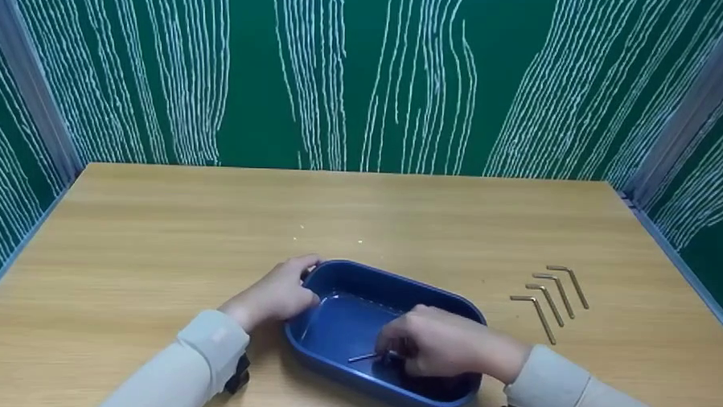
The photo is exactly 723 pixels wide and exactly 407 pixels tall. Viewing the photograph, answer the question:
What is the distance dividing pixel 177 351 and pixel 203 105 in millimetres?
521

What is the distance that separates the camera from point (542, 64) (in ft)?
2.59

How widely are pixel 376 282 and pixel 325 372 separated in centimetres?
14.1

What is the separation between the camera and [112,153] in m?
0.85

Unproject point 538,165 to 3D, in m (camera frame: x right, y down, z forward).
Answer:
(0.365, -0.078, 0.937)

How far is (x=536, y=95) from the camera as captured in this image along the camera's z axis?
0.83 m

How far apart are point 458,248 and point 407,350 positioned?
10.11 inches

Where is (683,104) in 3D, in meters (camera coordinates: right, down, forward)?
(0.586, -0.180, 0.861)

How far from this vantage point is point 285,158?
882 mm

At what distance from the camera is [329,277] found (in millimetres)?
612

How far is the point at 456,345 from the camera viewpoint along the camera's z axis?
0.47 metres

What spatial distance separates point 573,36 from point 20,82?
96.4cm

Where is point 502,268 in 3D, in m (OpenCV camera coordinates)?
(0.231, 0.108, 0.733)

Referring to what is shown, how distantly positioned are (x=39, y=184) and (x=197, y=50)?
42.7 centimetres

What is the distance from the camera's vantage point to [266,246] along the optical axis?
707 mm

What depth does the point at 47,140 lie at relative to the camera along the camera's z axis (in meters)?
0.78

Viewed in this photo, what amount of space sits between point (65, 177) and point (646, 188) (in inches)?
47.87

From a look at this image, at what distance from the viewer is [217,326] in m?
0.45
